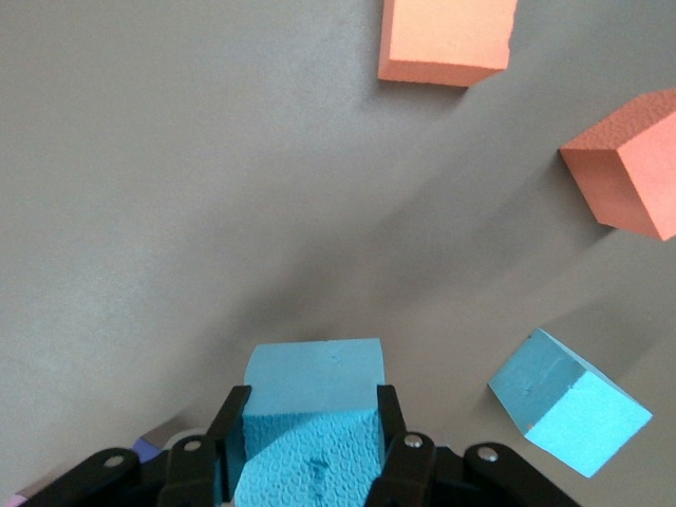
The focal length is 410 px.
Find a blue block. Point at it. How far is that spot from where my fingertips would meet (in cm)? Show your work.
Where the fingertips would meet: at (313, 404), depth ~ 16.4 cm
Blue block: at (313, 378), depth ~ 15.2 cm
Forward = object depth - fingertip depth = 15.2 - 16.4 = -1.2 cm
Right of the fingertips ~ 0.1 cm
Down from the fingertips ~ -1.4 cm
Total distance = sqrt(forward**2 + right**2 + down**2) = sqrt((-1.2)**2 + 0.1**2 + (-1.4)**2) = 1.8 cm
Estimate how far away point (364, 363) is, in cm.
16.2
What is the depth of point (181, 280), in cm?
28.8
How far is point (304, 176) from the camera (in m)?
0.270
